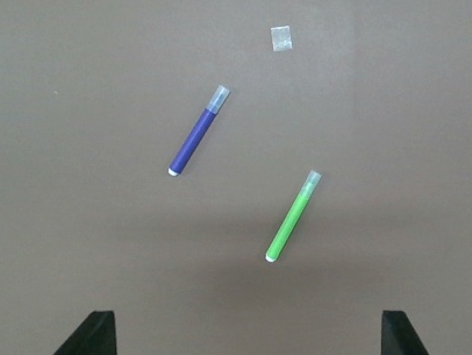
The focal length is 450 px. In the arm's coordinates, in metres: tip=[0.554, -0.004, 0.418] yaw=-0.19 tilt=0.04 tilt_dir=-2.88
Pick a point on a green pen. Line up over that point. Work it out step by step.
Green pen: pixel (295, 210)
Where the gripper would land: (282, 164)
Error right in the picture ~ 0.016 m
Error up in the picture ~ -0.058 m
Picture right, in the arm's axes = (cos(yaw), sin(yaw)) = (cos(-0.19), sin(-0.19)) = (0.982, -0.189)
Picture up, in the arm's axes = (-sin(yaw), cos(yaw)) = (0.189, 0.982)
Move = error right * picture right + error up * picture up = 0.016 * (0.982, -0.189) + (-0.058) * (0.189, 0.982) = (0.005, -0.060) m
Target = tip + move = (0.554, -0.004) + (0.005, -0.060) = (0.559, -0.064) m
Distance to move = sqrt(0.005**2 + (-0.060)**2) = 0.060 m
Lined up before the move (within 0.02 m)? 0.060 >= 0.02, so no
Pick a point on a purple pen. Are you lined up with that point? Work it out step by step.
Purple pen: pixel (195, 136)
Where the gripper would land: (282, 164)
Error right in the picture ~ -0.110 m
Error up in the picture ~ 0.038 m
Picture right, in the arm's axes = (cos(yaw), sin(yaw)) = (cos(-0.19), sin(-0.19)) = (0.982, -0.189)
Picture up, in the arm's axes = (-sin(yaw), cos(yaw)) = (0.189, 0.982)
Move = error right * picture right + error up * picture up = -0.110 * (0.982, -0.189) + 0.038 * (0.189, 0.982) = (-0.101, 0.058) m
Target = tip + move = (0.554, -0.004) + (-0.101, 0.058) = (0.453, 0.054) m
Distance to move = sqrt((-0.101)**2 + 0.058**2) = 0.116 m
Lined up (within 0.02 m)? 0.116 >= 0.02, so no
